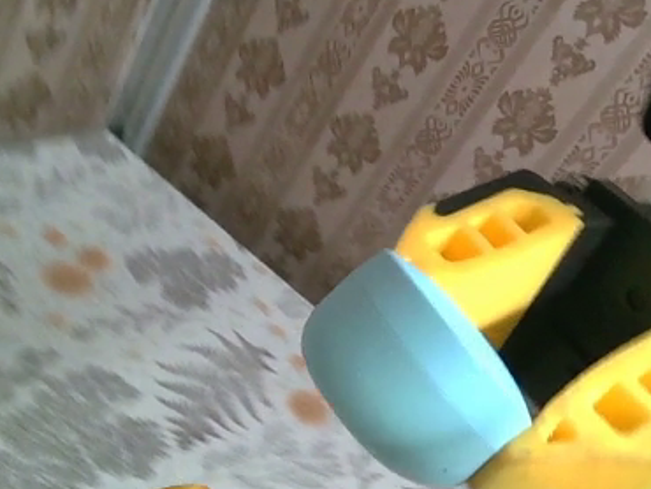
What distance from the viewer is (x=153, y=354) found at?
1.986 feet

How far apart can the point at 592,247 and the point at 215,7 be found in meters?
0.72

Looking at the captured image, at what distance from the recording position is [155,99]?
2.881 ft

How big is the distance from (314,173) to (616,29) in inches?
14.33

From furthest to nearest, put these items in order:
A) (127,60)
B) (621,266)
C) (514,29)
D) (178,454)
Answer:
1. (127,60)
2. (514,29)
3. (178,454)
4. (621,266)

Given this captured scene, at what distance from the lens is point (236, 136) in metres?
0.85

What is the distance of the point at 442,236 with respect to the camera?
16.5 centimetres

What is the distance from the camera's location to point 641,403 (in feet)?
0.43

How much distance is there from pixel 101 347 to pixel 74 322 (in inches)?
1.22

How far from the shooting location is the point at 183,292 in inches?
27.04

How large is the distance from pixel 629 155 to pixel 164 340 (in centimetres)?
46.7

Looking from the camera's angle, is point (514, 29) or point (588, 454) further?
point (514, 29)

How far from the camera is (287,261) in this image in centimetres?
85.9

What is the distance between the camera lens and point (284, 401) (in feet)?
2.08

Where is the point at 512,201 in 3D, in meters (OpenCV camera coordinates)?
(0.049, -0.011, 0.175)

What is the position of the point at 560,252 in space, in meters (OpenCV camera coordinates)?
(0.060, 0.002, 0.170)

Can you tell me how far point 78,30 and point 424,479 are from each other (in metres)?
0.74

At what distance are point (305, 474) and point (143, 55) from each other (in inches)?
20.95

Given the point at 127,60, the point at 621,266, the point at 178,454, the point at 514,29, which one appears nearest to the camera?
the point at 621,266

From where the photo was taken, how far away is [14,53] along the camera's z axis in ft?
2.35

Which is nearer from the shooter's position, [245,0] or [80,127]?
[245,0]

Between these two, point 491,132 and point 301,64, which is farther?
point 301,64

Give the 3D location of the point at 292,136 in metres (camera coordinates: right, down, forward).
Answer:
(-0.035, -0.125, 0.811)
